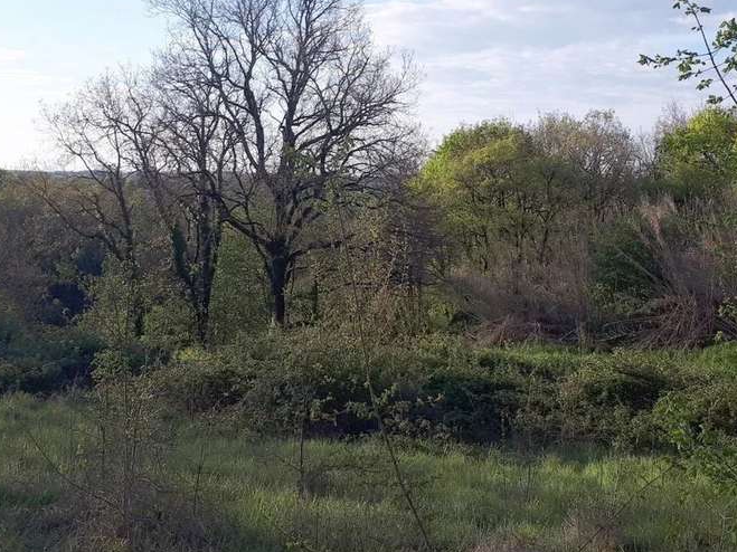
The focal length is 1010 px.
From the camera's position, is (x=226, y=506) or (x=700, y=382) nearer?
(x=226, y=506)

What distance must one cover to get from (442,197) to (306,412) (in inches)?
783

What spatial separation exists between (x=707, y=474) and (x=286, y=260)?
25040 millimetres

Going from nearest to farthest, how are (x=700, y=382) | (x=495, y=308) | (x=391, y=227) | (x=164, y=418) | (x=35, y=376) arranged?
(x=391, y=227) < (x=164, y=418) < (x=700, y=382) < (x=35, y=376) < (x=495, y=308)

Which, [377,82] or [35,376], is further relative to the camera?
[377,82]

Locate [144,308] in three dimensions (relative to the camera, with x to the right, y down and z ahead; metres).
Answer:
(-2.06, 0.30, 9.35)

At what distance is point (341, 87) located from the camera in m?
30.1

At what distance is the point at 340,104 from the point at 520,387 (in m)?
14.1

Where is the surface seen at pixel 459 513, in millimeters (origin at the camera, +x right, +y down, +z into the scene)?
(872, 2284, 9818)

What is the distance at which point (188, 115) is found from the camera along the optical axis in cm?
2959

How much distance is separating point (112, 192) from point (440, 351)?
1494 centimetres

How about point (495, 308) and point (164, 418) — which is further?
point (495, 308)

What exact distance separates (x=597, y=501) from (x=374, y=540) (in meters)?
2.73

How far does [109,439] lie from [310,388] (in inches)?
305

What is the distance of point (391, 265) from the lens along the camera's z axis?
11142 mm

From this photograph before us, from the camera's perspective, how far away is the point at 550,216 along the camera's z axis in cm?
3405

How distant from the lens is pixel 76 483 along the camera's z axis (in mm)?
8834

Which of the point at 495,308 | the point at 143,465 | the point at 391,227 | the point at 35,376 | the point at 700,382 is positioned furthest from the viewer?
the point at 495,308

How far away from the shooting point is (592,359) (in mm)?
19996

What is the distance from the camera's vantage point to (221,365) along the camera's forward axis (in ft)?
57.7

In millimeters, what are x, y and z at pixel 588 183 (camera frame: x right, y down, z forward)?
(7767, -3257, 35561)

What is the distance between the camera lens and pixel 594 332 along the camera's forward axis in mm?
27065

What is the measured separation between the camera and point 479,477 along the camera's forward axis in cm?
1199
